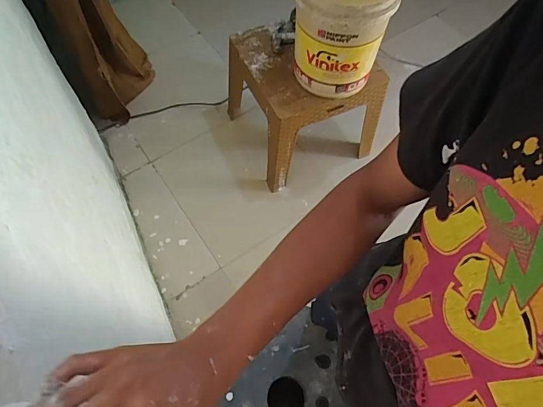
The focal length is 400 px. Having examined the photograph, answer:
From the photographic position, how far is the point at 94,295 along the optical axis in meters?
0.696

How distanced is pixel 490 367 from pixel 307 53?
114.0 cm

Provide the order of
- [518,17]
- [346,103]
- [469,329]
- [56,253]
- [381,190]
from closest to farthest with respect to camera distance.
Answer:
[518,17], [469,329], [381,190], [56,253], [346,103]

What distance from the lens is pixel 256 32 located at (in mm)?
1477

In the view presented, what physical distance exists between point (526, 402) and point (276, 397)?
918 mm

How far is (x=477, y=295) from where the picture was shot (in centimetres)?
26.5

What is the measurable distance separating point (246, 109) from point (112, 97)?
22.84 inches

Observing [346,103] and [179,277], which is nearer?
[346,103]

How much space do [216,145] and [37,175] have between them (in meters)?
1.194

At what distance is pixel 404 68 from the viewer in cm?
233.5

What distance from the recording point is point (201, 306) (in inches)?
59.96

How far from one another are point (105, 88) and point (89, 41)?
19.6cm

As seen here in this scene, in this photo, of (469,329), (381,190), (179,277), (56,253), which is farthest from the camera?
(179,277)

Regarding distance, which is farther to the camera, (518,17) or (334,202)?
(334,202)

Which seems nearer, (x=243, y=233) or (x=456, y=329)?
(x=456, y=329)

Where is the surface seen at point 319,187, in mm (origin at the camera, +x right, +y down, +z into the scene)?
(203, -69, 1712)

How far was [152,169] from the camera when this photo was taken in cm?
174.5

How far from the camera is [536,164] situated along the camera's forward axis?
0.731 ft

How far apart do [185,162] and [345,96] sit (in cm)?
77.6

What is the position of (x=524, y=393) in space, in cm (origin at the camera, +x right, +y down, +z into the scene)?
(15.5, 11.7, 24.6)

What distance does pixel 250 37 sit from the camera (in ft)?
4.790

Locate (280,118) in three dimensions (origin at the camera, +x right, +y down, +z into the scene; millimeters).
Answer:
(30, -283, 1336)

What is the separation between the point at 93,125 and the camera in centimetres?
168.9
